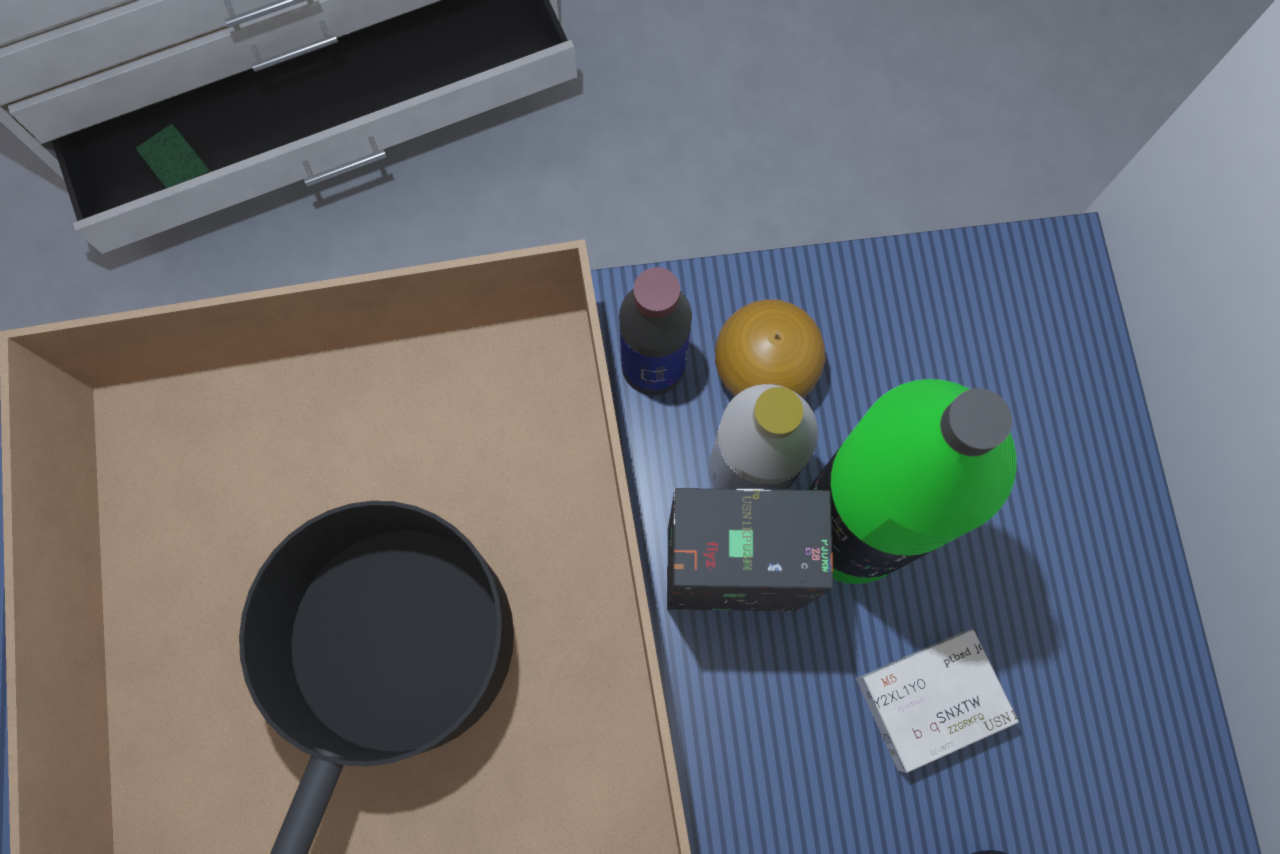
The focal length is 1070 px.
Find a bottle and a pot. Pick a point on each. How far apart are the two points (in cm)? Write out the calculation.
Bottle: pixel (654, 332), depth: about 71.4 cm
Pot: pixel (371, 644), depth: about 78.0 cm
Offset across the image: about 30.3 cm
Depth offset = 78.0 - 71.4 = 6.6 cm
Straight-line distance = sqrt(offset across the image^2 + depth offset^2) = sqrt(30.3^2 + 6.6^2) = 31.0 cm
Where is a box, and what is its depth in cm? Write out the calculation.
Location: (748, 549)
Opposite edges: (667, 549), (831, 549)
Size in the image = 831 - 667 = 164 px
Real size: about 9.9 cm
Depth = focal length * real size / size in the image = 1070 * 9.9 / 164 = 64.6 cm
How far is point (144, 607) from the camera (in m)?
0.790
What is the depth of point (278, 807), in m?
0.755
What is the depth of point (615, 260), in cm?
161.1
